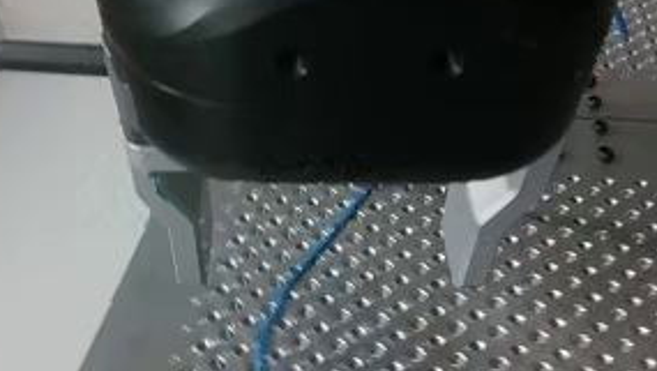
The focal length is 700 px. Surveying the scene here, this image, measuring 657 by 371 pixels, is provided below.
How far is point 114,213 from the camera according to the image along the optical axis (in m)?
1.514

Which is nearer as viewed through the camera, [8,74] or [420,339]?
[420,339]

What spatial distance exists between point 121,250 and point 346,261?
1117 mm

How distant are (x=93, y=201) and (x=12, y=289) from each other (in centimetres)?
27.6

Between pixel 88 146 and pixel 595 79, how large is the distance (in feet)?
4.556

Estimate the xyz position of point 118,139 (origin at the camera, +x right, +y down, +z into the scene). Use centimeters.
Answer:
(-51.8, -11.5, 170.7)

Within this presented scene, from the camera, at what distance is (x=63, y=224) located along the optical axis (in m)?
1.492

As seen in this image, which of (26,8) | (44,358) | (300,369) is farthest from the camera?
(26,8)

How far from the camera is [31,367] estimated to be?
3.974 ft

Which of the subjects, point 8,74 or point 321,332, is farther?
point 8,74

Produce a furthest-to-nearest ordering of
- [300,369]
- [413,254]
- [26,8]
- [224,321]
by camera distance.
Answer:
[26,8]
[413,254]
[224,321]
[300,369]

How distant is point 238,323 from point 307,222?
0.291ft

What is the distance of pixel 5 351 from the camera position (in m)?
1.237

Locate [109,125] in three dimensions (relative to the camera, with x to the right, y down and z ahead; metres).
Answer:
(-0.553, -0.152, 1.749)

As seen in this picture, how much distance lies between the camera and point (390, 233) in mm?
424

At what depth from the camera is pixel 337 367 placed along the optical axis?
350mm

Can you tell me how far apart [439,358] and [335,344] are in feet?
0.174

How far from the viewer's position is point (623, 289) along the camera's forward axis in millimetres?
387

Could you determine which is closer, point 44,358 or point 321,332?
point 321,332

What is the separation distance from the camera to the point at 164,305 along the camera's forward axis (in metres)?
0.385

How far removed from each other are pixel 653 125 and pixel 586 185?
0.085 m

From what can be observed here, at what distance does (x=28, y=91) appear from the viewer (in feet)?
6.158

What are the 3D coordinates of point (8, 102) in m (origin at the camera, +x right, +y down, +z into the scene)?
(-0.857, -0.223, 1.839)
